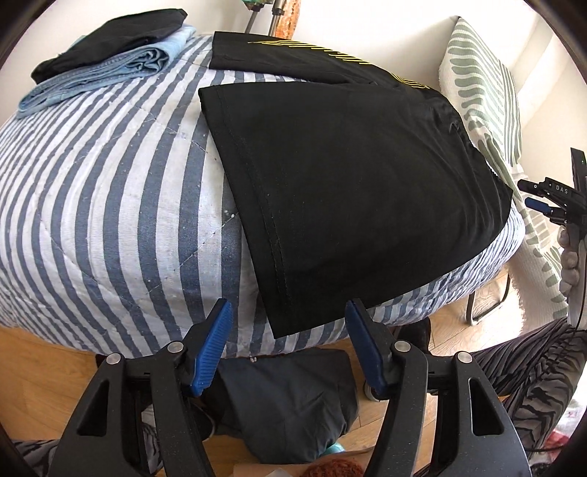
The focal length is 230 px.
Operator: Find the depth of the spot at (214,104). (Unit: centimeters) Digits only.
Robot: 12.1
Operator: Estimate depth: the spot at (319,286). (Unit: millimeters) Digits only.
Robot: 124
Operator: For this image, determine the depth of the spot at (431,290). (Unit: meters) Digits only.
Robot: 0.195
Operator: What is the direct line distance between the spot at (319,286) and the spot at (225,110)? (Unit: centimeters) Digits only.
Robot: 12.4
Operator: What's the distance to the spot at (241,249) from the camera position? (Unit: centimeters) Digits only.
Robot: 10.8
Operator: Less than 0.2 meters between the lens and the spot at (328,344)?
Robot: No.
